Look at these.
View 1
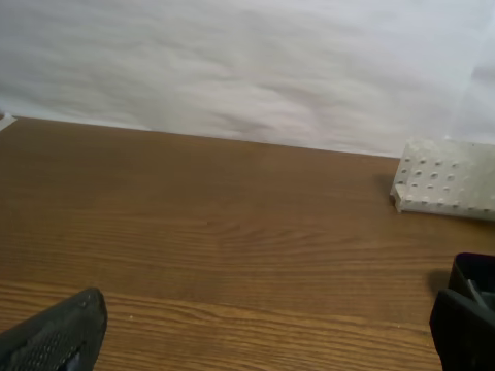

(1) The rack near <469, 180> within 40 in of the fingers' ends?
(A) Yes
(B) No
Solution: (A) Yes
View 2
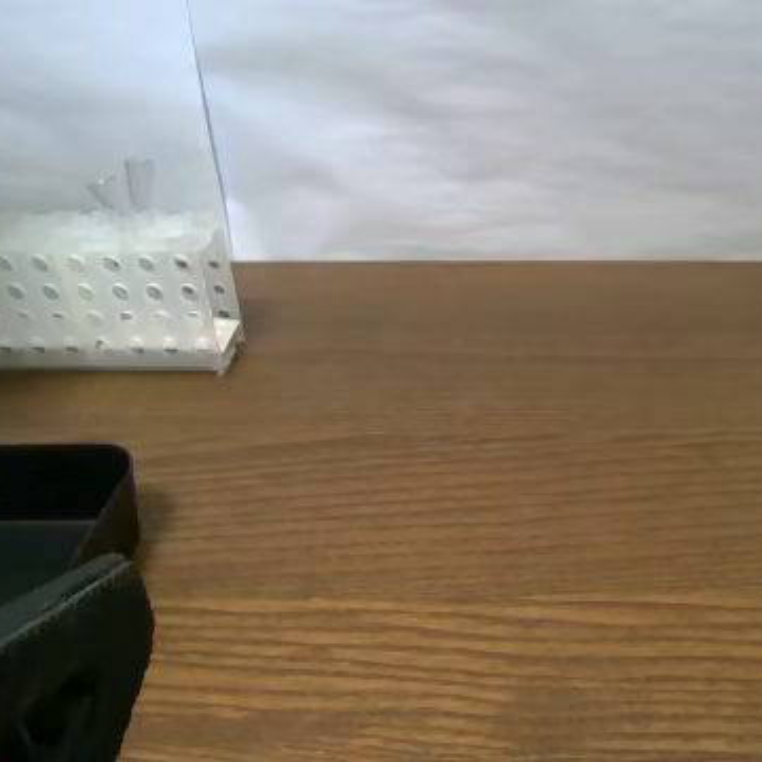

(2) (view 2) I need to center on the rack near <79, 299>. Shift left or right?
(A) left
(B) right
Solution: (A) left
